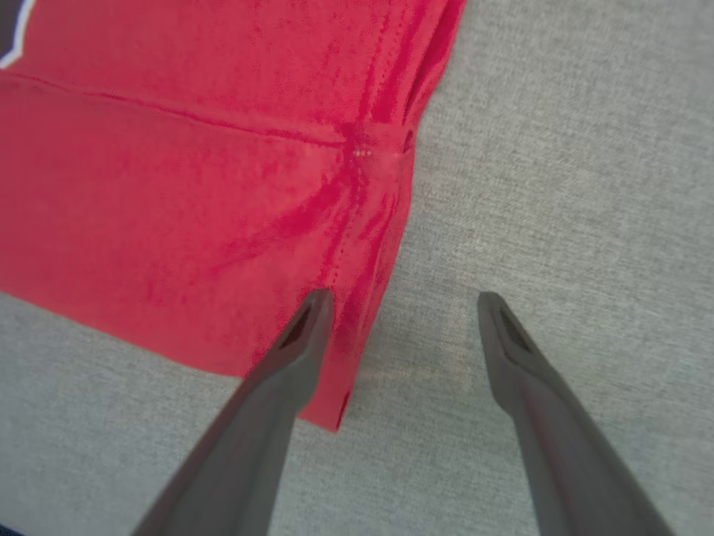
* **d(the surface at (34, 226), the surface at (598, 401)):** 203 mm
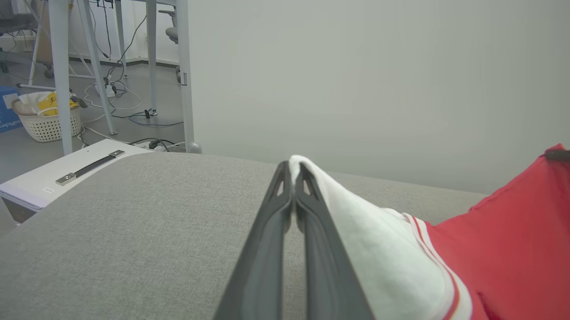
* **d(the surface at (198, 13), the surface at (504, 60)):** 738 mm
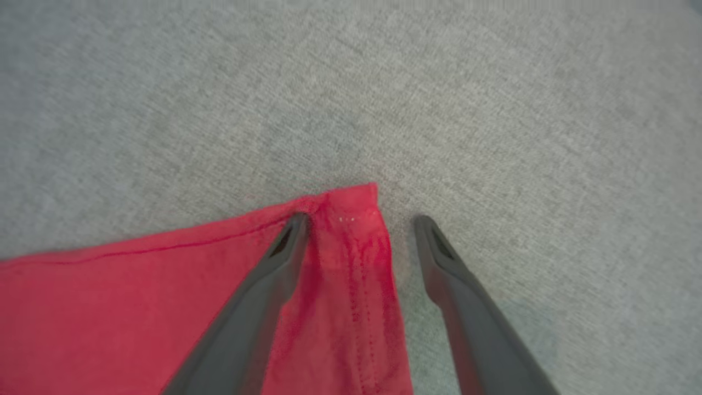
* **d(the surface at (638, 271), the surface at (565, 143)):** 64 mm
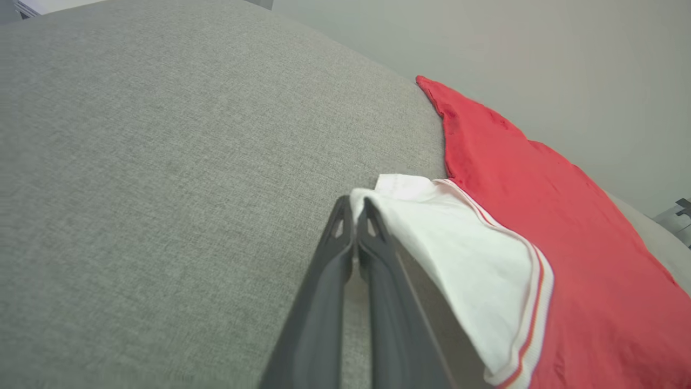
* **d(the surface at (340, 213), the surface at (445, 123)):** 259 mm
